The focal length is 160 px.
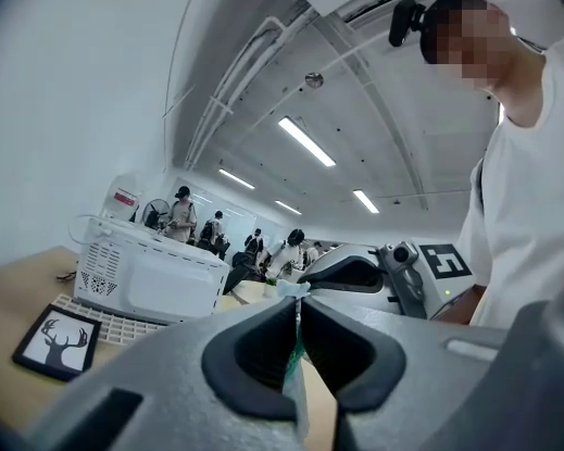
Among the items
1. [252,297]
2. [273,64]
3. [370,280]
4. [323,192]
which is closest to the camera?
[370,280]

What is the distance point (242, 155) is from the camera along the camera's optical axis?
492.1 cm

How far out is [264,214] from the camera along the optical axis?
584.7 cm

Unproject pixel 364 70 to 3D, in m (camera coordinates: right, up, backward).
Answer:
(1.005, 1.974, -1.408)

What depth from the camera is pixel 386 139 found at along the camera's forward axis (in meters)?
2.521

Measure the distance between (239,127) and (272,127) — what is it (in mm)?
927

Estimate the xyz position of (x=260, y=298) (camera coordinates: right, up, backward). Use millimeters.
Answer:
(-172, -559, -1209)

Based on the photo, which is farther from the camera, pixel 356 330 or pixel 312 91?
pixel 312 91

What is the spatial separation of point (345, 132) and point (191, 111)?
3.023 meters

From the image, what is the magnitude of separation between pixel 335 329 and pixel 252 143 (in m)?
4.785

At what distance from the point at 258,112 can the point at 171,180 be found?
3.433 meters

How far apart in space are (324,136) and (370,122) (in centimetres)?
102.9

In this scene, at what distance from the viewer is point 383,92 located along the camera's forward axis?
152.0 cm

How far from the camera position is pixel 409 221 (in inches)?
157.07

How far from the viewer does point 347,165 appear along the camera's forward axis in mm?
3774

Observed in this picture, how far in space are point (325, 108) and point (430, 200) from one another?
384.0 cm

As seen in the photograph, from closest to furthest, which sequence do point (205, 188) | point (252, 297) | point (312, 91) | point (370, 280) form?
point (370, 280) → point (252, 297) → point (312, 91) → point (205, 188)

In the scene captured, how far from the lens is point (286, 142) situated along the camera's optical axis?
147.88 inches

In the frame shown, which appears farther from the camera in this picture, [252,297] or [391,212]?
[391,212]

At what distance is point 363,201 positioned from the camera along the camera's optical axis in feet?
11.883

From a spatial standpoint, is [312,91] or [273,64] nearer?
[273,64]

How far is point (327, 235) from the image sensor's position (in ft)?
18.648

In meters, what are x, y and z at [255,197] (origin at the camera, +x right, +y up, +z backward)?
(-0.929, 0.994, -5.718)
